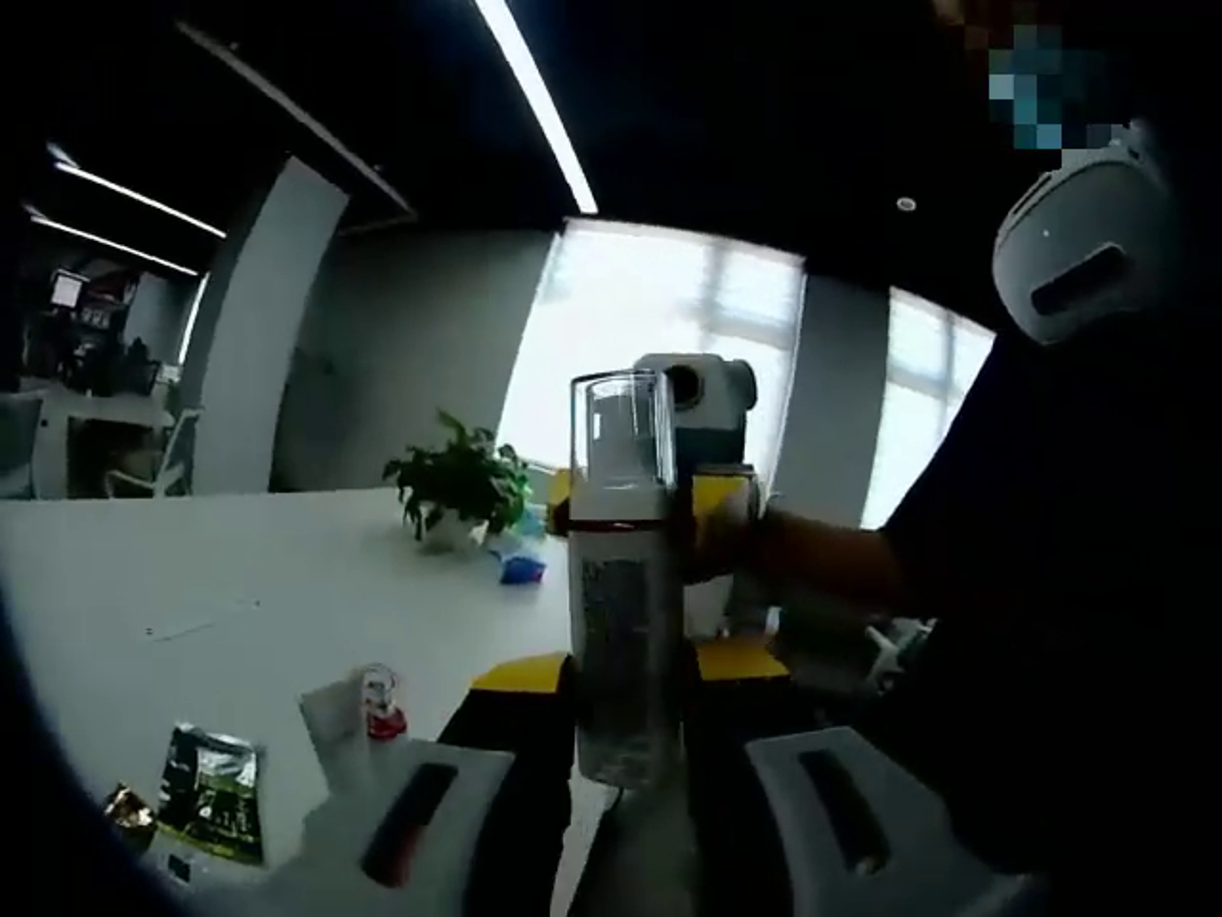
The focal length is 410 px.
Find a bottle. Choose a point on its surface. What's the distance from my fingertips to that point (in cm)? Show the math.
Where the fingertips would meet: at (611, 614), depth ≈ 12.4 cm
Bottle: at (625, 577), depth ≈ 9.7 cm
Ahead = object depth - fingertip depth = 9.7 - 12.4 = -2.7 cm
Right of the fingertips ≈ 0.4 cm
Down from the fingertips ≈ -2.1 cm
Straight-line distance = √(ahead² + right² + down²) = √((-2.7)² + 0.4² + (-2.1)²) = 3.4 cm
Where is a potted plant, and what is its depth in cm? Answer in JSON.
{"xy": [461, 486], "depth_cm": 98.8}
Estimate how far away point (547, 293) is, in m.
2.629
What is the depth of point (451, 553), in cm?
100.5
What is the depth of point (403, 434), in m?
2.684
